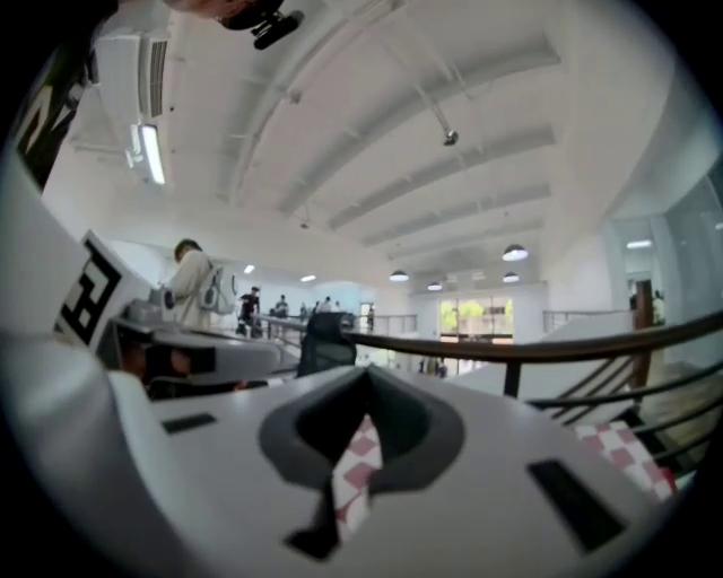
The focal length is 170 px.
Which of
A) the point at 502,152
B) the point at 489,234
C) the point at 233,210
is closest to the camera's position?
the point at 502,152

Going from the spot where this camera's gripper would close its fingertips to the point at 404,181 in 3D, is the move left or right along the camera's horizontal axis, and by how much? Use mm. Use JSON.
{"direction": "right", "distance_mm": 840}

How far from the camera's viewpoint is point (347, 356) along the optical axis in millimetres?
778

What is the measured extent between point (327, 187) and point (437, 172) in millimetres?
2301

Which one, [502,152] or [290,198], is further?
[290,198]

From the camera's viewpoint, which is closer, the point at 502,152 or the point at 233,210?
the point at 502,152

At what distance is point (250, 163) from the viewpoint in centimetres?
213.6

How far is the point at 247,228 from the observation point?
3573 mm

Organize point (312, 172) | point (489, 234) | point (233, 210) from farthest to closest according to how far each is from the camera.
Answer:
point (489, 234) > point (233, 210) > point (312, 172)

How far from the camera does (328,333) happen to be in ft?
3.01

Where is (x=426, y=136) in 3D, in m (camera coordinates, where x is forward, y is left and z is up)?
(2.085, -0.963, 2.357)

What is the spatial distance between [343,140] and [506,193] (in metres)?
3.55

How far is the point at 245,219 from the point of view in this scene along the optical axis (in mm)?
3534

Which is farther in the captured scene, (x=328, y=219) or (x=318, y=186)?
(x=328, y=219)

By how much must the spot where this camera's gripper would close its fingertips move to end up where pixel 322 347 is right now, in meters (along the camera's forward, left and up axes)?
(0.814, 0.238, -0.303)

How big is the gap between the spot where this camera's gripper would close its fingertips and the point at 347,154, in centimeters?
321.8

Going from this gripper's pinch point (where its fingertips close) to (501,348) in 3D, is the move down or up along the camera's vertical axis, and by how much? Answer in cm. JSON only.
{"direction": "down", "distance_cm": 18.0}

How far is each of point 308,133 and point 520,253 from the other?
4.37m

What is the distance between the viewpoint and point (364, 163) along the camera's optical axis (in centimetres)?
272.3

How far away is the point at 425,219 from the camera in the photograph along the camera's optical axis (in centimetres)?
440.4

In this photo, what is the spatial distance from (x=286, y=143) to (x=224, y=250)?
2.72 m

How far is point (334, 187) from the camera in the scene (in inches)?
133.28

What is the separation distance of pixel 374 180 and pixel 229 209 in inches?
137.92

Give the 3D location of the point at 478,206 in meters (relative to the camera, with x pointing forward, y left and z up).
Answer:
(3.371, -2.669, 1.869)

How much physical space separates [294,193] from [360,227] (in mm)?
2155

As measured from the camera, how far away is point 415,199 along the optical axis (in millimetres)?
3611

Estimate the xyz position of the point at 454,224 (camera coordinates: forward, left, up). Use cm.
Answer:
(414.5, -241.3, 164.9)
